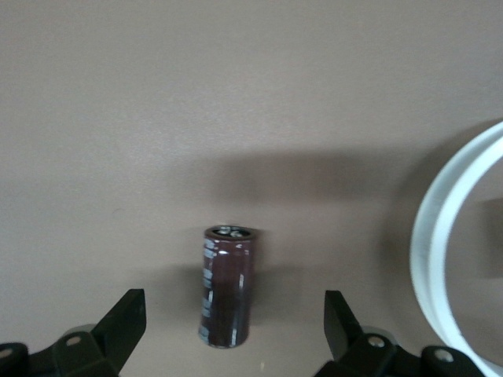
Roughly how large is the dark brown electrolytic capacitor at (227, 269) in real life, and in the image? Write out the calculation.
Physical span ≈ 6.8 cm
Opposite edges: (219, 348), (232, 225)
Span in pixels = sqrt((232 - 219)^2 + (348 - 225)^2) = 124 px
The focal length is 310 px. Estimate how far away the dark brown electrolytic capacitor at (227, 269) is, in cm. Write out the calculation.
Distance = focal length * physical span / span in pixels = 310 * 6.8 / 124 = 17.0 cm
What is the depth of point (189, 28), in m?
0.175
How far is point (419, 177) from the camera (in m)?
0.174
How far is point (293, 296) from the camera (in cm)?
18.8
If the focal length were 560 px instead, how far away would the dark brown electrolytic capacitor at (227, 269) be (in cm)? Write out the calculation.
Distance = focal length * physical span / span in pixels = 560 * 6.8 / 124 = 30.7 cm
